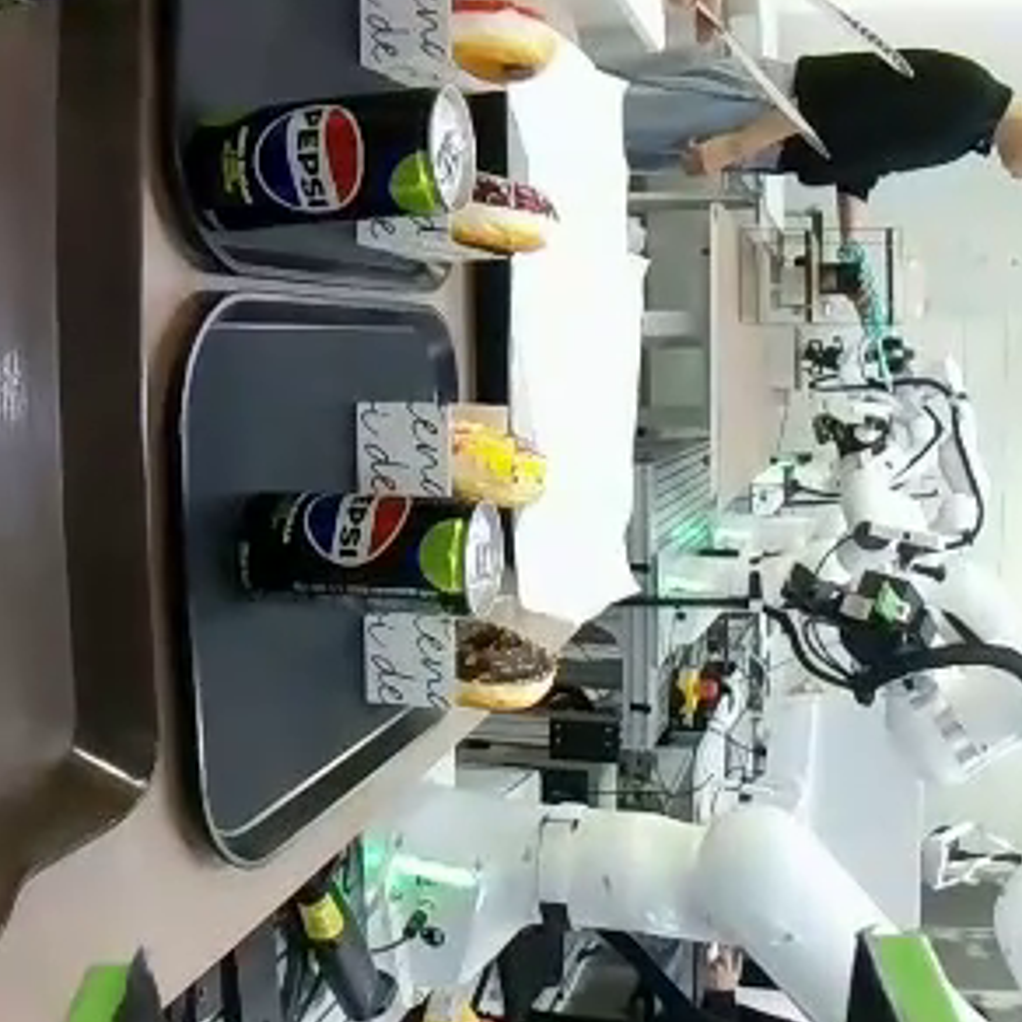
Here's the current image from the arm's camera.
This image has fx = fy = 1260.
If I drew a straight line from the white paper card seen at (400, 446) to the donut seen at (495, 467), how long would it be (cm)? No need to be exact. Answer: 5cm
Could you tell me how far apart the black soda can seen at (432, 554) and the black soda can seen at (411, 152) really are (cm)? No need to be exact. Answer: 18cm
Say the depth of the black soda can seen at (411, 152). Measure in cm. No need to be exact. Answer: 46cm
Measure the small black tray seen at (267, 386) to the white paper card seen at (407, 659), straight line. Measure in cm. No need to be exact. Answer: 19cm
